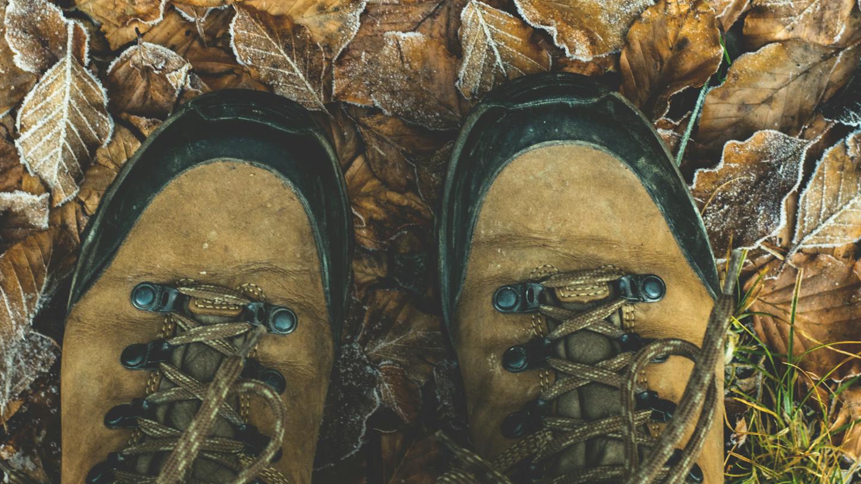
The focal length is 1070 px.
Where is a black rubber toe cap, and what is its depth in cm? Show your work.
Position in the image: (555, 124)
Opposite edges: (449, 166), (673, 160)
Apparent span = sqrt((673 - 449)^2 + (166 - 160)^2) = 224 px
Actual span ≈ 9.8 cm
Distance = focal length * actual span / apparent span = 1070 * 9.8 / 224 = 46.8 cm
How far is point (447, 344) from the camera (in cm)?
49.2
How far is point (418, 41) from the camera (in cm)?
47.4
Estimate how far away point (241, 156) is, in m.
0.465
